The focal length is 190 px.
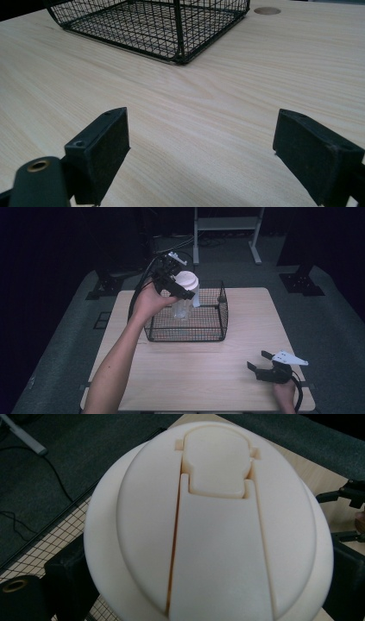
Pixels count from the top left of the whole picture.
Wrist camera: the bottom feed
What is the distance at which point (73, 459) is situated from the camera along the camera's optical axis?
136.2 cm

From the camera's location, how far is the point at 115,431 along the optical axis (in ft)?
4.767

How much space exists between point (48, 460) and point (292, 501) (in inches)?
67.56

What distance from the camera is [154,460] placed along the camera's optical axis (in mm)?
70

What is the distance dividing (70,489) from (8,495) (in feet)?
1.415

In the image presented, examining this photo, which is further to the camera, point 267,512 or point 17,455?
point 17,455

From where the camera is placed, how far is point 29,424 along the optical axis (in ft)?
5.052

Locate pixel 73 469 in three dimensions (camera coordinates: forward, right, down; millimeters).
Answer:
(1323, -777, -342)

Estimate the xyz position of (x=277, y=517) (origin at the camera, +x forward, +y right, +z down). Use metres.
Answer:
(0.061, 0.031, 0.000)

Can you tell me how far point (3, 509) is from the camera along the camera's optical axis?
1.223m

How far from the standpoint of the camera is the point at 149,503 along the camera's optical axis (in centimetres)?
6.1

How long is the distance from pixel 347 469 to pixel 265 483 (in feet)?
5.112

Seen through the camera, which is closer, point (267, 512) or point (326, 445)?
point (267, 512)

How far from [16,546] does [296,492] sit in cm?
148.7

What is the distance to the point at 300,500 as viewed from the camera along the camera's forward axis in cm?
6.4

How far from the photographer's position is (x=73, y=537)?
418 mm

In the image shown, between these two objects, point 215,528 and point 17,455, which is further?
point 17,455
